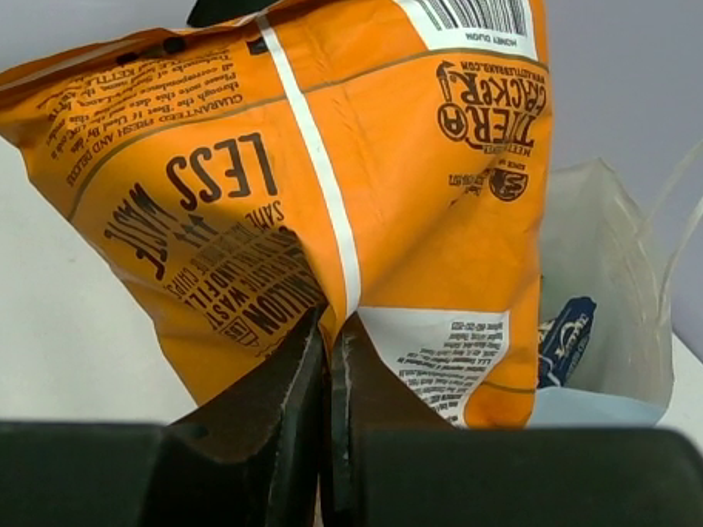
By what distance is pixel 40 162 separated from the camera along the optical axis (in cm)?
15.4

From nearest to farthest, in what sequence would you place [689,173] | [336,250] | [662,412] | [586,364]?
[336,250], [662,412], [586,364], [689,173]

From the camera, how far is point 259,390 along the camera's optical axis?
0.307 ft

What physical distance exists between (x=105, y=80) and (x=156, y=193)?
0.124ft

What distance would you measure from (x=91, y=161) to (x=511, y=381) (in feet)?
0.429

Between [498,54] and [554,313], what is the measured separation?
320 millimetres

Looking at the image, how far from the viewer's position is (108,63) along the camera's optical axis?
0.510 ft

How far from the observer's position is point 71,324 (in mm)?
597

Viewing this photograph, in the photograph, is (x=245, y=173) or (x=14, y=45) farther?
(x=14, y=45)

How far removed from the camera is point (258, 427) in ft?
0.255

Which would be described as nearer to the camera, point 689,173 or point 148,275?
point 148,275

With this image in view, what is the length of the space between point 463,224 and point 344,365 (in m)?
0.069

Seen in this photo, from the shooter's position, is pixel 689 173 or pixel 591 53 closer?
pixel 689 173

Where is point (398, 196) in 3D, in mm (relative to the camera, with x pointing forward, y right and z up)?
(139, 11, 15)

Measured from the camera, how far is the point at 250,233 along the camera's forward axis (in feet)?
0.443

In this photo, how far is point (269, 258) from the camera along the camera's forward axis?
13.9cm

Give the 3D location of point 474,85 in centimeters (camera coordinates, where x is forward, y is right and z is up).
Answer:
(15.5, 3.2, 4.6)

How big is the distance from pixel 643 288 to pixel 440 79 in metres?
0.294

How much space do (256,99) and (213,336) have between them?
64 millimetres

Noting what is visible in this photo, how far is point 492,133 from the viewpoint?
15.5 cm

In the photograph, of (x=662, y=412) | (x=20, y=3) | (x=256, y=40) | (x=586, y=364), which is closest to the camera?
(x=256, y=40)

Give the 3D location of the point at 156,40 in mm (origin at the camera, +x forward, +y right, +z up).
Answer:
(152, -50, 57)

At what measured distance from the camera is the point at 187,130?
140 millimetres
